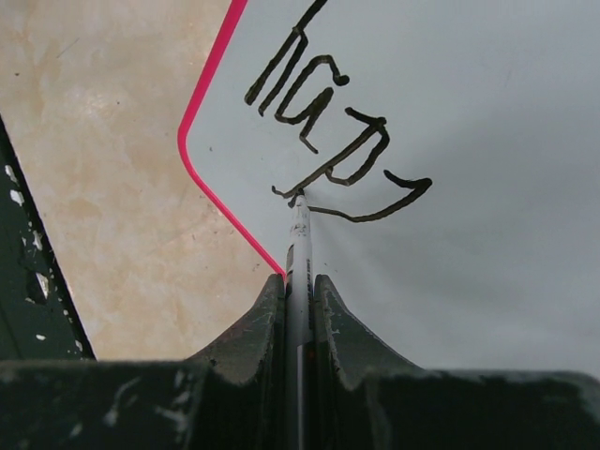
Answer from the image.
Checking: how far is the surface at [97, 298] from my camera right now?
The surface at [97, 298] sits about 28.0 cm away.
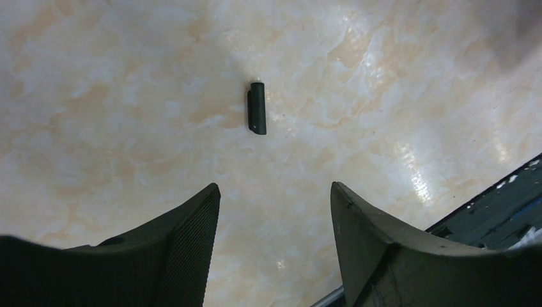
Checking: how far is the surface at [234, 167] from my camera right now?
The surface at [234, 167] sits about 24.8 cm away.
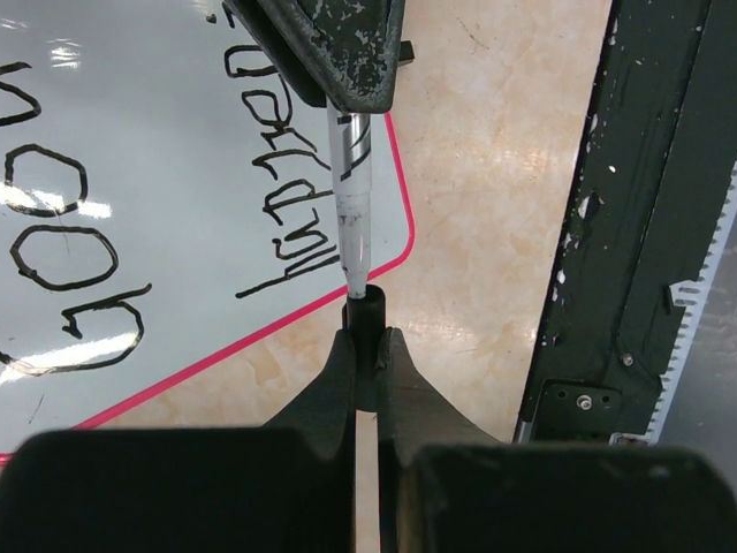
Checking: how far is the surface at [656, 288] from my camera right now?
The surface at [656, 288] sits about 41.5 cm away.
